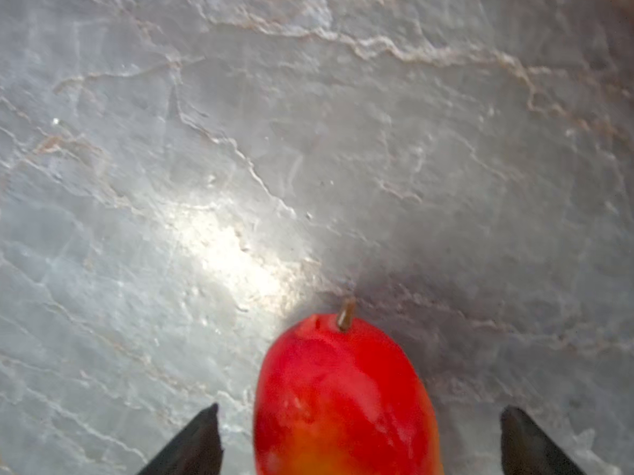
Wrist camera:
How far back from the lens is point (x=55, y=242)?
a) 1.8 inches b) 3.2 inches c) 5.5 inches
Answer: c) 5.5 inches
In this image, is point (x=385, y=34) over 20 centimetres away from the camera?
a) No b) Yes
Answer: a) No
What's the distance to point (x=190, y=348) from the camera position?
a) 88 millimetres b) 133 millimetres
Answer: b) 133 millimetres
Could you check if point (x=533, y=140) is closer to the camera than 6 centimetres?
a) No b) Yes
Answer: a) No
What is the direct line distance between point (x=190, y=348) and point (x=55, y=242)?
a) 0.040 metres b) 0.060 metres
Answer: b) 0.060 metres
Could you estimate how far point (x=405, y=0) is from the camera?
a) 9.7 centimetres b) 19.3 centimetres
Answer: a) 9.7 centimetres
